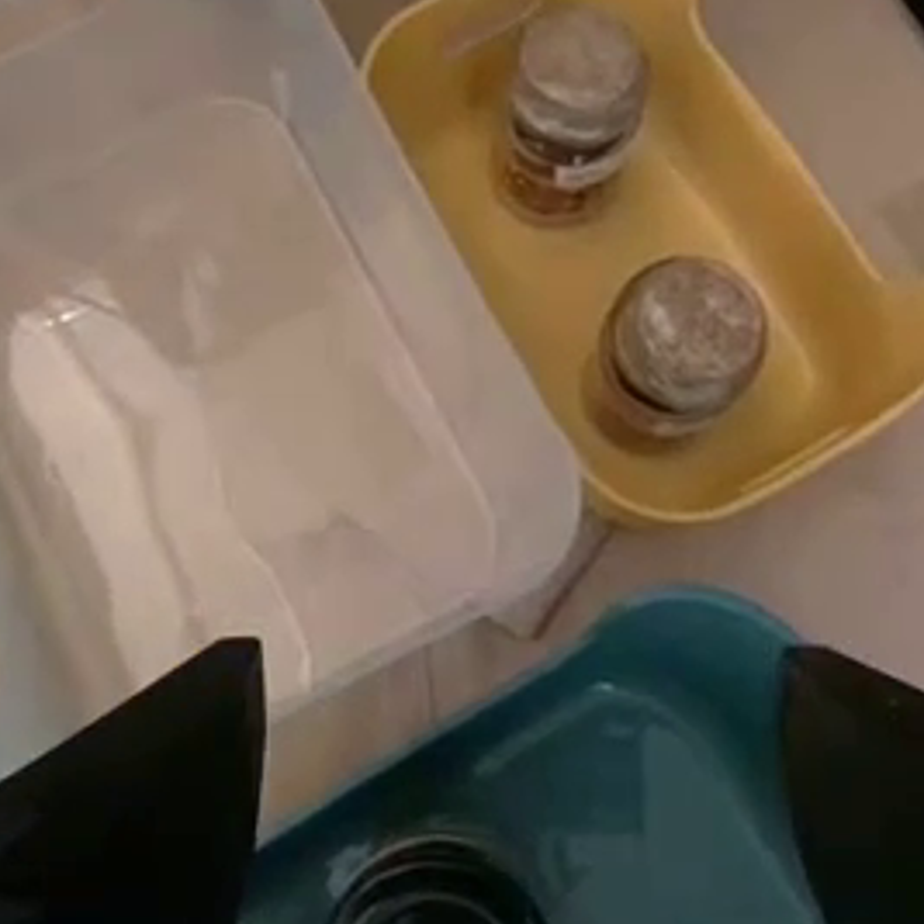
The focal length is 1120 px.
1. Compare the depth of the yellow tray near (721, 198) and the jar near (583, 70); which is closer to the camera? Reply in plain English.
Between the yellow tray near (721, 198) and the jar near (583, 70), the one closer to the camera is the jar.
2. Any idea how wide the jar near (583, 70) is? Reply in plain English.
A gripper closing on the jar near (583, 70) needs an opening of about 0.034 m.
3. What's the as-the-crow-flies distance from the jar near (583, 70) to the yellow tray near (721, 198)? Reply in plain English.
The straight-line distance between the jar near (583, 70) and the yellow tray near (721, 198) is 0.073 m.
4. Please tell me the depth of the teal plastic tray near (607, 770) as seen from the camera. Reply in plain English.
From where the picture was taken, the teal plastic tray near (607, 770) is about 0.301 m away.
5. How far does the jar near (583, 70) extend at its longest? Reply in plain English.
In the real world, the longest dimension of the jar near (583, 70) is about 0.059 m.
